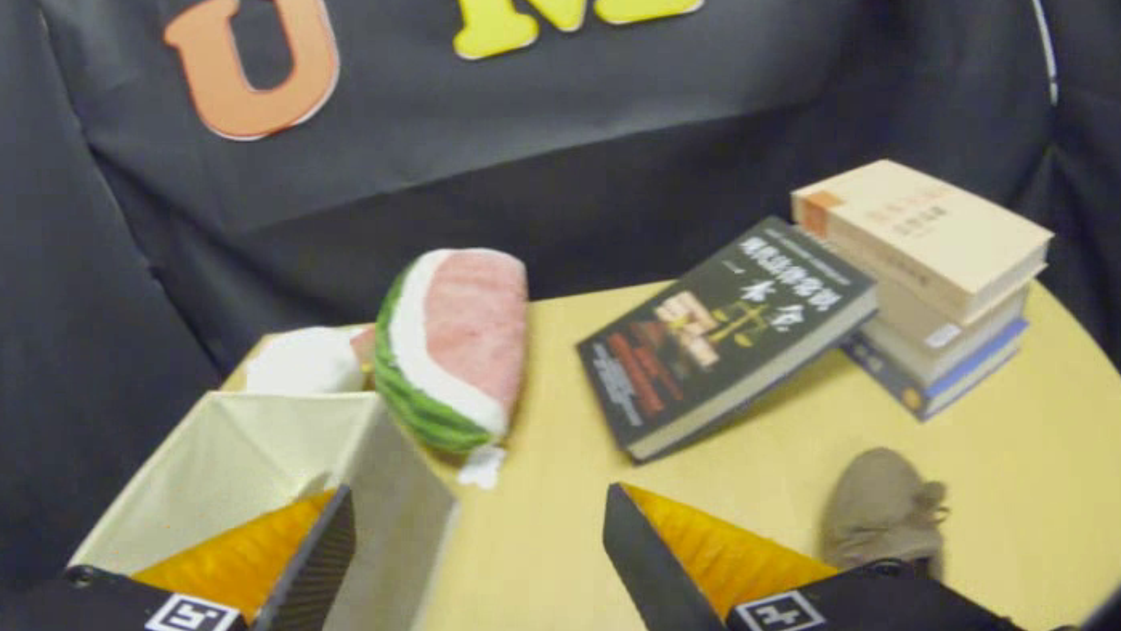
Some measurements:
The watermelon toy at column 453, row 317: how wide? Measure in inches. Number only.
5.6

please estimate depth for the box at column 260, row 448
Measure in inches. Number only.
16.2

